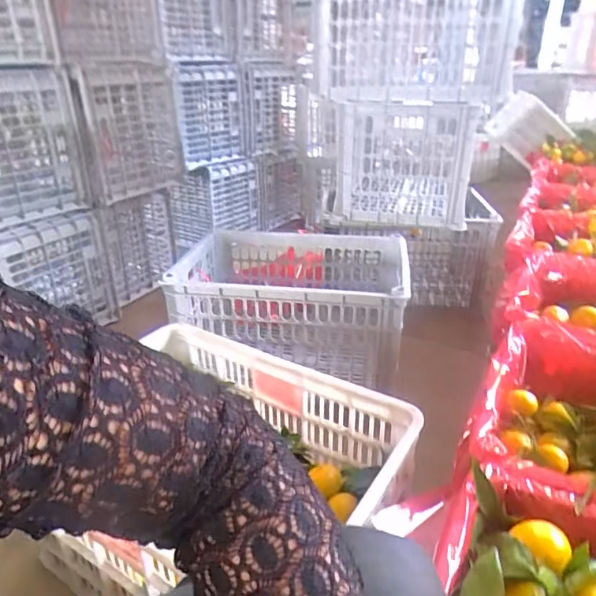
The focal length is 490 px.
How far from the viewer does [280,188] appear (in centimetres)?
249.5

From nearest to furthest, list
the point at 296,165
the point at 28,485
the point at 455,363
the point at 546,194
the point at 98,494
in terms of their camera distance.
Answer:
the point at 28,485 → the point at 98,494 → the point at 455,363 → the point at 546,194 → the point at 296,165

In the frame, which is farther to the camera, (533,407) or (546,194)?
(546,194)

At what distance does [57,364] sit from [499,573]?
40.1 cm

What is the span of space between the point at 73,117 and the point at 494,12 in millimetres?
1111

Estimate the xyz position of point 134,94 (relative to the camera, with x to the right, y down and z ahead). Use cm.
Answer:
(-48.0, -59.5, 144.2)

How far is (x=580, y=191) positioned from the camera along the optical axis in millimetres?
1727

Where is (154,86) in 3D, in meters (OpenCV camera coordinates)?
(-0.449, -0.664, 1.543)

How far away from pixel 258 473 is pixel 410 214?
124.0 cm

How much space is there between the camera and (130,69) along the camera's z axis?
4.612 ft

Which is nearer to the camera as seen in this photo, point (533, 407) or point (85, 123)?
point (533, 407)

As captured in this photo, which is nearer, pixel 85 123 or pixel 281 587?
pixel 281 587

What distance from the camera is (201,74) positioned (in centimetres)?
197.2

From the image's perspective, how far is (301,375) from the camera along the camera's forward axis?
0.772m

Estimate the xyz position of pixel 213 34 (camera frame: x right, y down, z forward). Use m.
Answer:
(-0.354, -1.102, 2.056)

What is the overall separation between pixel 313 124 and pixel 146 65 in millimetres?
1065

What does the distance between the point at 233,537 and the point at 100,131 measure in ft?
4.568

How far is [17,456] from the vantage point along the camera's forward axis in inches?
6.65

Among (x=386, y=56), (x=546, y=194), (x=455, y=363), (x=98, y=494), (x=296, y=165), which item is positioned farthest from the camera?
(x=296, y=165)

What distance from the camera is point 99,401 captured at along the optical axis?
193mm

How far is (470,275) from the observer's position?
1.561 metres

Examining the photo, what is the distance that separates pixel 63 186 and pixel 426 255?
115.3 cm

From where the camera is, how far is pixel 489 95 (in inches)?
57.49
